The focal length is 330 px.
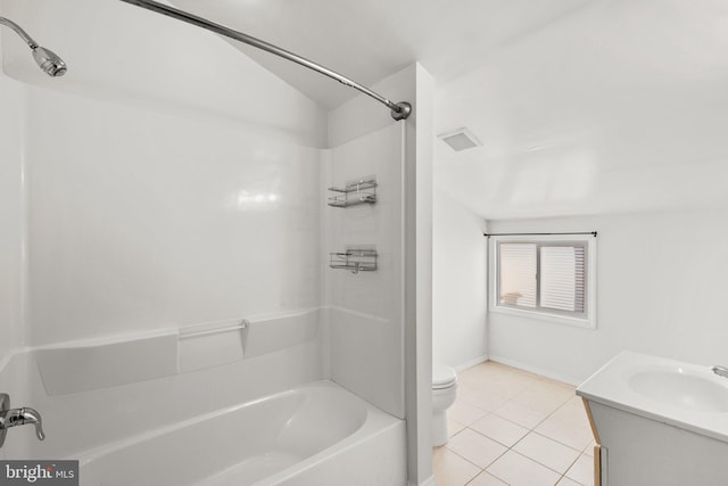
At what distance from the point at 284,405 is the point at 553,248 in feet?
10.0

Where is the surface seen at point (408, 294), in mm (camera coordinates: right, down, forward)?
(233, 266, 1692)

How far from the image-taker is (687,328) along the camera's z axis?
2.59m

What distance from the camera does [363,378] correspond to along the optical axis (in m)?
1.95

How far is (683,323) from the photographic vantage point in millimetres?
2611

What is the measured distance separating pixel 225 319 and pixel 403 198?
47.7 inches

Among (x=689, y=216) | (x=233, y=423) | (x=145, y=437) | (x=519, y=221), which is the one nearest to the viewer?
(x=145, y=437)

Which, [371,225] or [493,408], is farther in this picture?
[493,408]

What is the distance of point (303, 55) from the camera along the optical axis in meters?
1.84

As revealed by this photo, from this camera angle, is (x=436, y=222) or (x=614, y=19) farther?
(x=436, y=222)

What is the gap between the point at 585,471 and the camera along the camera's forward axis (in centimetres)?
198

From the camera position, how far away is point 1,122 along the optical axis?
1192mm

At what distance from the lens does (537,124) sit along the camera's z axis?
6.31 ft

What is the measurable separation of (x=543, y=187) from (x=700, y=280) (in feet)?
4.58

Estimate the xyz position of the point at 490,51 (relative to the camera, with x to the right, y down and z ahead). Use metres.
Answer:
(0.59, -0.90, 1.53)

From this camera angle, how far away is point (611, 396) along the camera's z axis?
1336mm

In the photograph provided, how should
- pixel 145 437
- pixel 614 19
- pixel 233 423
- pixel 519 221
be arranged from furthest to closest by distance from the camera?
pixel 519 221, pixel 233 423, pixel 145 437, pixel 614 19

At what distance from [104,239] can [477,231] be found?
11.0ft

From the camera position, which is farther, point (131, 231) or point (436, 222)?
point (436, 222)

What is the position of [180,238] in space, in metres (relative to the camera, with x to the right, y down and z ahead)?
(-0.96, -0.02, 1.71)

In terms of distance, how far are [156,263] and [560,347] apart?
3582 millimetres

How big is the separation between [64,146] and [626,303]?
4.04 meters

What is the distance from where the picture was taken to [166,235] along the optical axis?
1.67 metres
